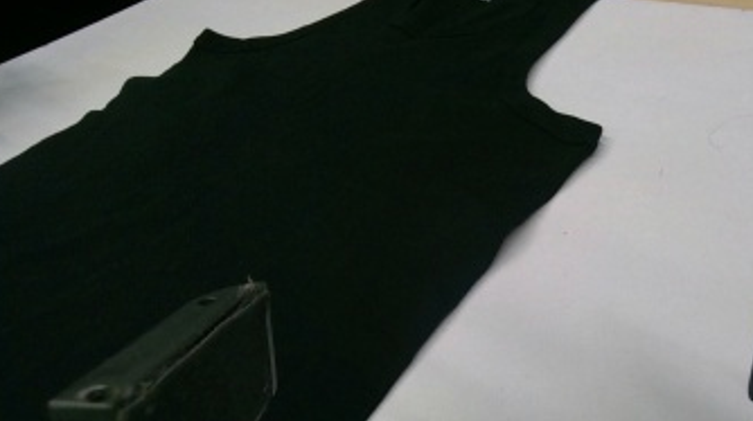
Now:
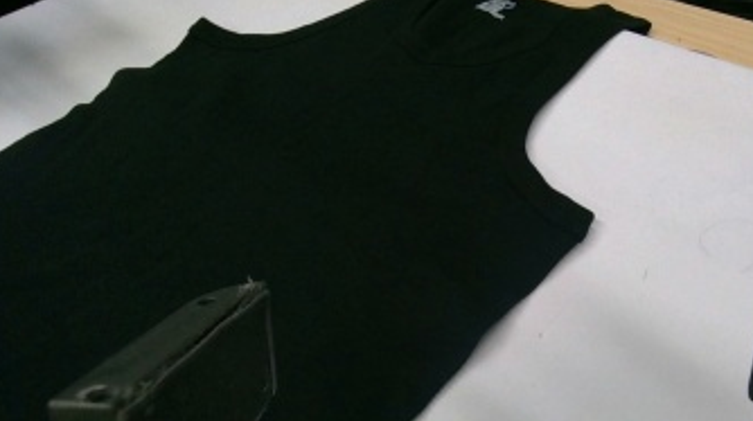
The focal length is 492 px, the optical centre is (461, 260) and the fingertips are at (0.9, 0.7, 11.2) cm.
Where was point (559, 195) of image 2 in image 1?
[566, 117]
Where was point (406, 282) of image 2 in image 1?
[423, 203]
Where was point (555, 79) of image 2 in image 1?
[549, 35]
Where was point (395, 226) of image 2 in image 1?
[406, 160]
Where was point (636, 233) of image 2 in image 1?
[647, 139]
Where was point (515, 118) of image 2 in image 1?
[514, 66]
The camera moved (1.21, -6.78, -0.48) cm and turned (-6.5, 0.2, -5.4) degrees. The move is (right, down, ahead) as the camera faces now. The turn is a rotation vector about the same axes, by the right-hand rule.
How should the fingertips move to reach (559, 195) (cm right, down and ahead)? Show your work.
Match in image 1: (566, 117)
Lens distortion: small
Corrected for the turn = (566, 117) rotated by (6.5, -0.2, 5.4) degrees = (585, 65)
Parallax in y = 65 − 195 = -130 px
Pixels from centre = 65 − 260 = -195 px
Depth = (focal length × move down − pixels from centre × move ahead) ÷ parallax = (492 × (-6.78) − (-195) × (-0.48)) ÷ (-130) = (-3335.76 − 93.6) ÷ (-130) = -3429.36 ÷ (-130) = 26.4 cm
Right of the camera = (x − centre x) × depth ÷ focal length = (559 − 461) × 26.4 ÷ 492 = 5.3 cm
Down from the camera = (y − centre y) × depth ÷ focal length = (195 − 260) × 26.4 ÷ 492 = -3.5 cm
Offset = (right, down, depth) − fingertips = (5.3, -3.5, 26.4) − (0.9, 0.7, 11.2) = (4.4, -4.2, 15.2) cm
Between the fingers? no
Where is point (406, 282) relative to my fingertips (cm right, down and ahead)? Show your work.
Match in image 1: (423, 203)
Lens distortion: small
Corrected for the turn = (423, 203) rotated by (6.5, -0.2, 5.4) degrees = (429, 142)
Parallax in y = 142 − 282 = -140 px
Pixels from centre = 142 − 260 = -118 px
Depth = (focal length × move down − pixels from centre × move ahead) ÷ parallax = (492 × (-6.78) − (-118) × (-0.48)) ÷ (-140) = (-3335.76 − 56.64) ÷ (-140) = -3392.4 ÷ (-140) = 24.2 cm
Right of the camera = (x − centre x) × depth ÷ focal length = (406 − 461) × 24.2 ÷ 492 = -2.7 cm
Down from the camera = (y − centre y) × depth ÷ focal length = (282 − 260) × 24.2 ÷ 492 = 1.1 cm
Offset = (right, down, depth) − fingertips = (-2.7, 1.1, 24.2) − (0.9, 0.7, 11.2) = (-3.6, 0.4, 13.0) cm
Between the fingers? no
